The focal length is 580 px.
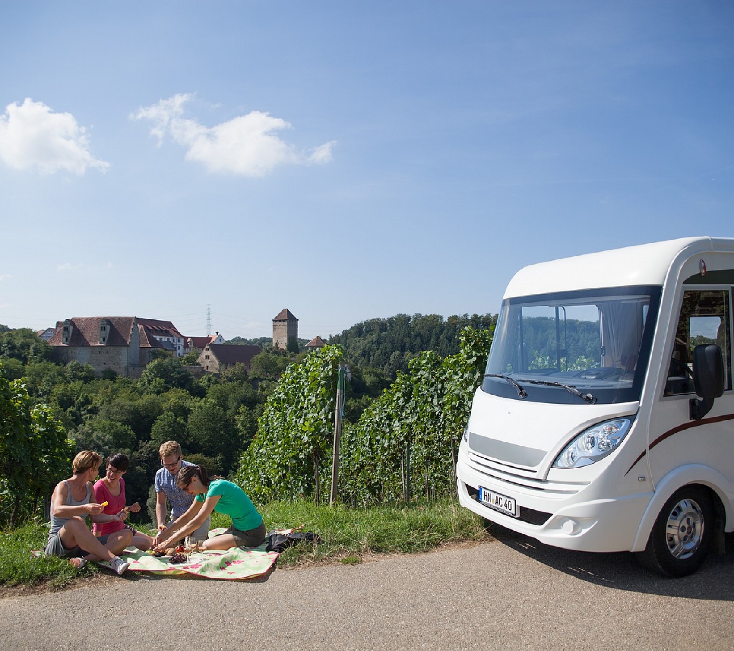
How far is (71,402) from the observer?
64812 mm

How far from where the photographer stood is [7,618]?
147 inches

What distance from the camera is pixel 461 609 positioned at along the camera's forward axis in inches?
153

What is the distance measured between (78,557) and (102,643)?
4.34 feet

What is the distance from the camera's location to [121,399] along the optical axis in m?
62.2

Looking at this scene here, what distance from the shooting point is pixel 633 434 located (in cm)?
414

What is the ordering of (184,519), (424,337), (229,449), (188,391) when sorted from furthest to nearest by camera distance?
(188,391) → (229,449) → (424,337) → (184,519)

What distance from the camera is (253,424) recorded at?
57625mm

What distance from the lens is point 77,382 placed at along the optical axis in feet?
226

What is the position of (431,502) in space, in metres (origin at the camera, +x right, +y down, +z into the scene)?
(0.79, 2.16, 7.08)

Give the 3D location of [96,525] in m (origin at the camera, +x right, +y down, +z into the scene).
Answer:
(-2.36, 1.75, 5.06)

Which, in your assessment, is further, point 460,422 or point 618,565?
point 460,422

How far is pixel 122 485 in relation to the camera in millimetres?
5562

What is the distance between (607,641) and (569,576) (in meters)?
1.00

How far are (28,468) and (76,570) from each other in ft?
23.5

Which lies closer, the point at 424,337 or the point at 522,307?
the point at 522,307

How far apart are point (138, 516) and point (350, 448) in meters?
6.95

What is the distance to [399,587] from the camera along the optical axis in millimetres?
4242

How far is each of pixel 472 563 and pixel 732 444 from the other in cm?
227

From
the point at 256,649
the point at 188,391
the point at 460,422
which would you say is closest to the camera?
the point at 256,649

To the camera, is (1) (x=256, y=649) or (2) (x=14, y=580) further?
(2) (x=14, y=580)

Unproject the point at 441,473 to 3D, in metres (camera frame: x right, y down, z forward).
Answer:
(1.49, 2.98, 11.64)

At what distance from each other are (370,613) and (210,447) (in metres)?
51.5
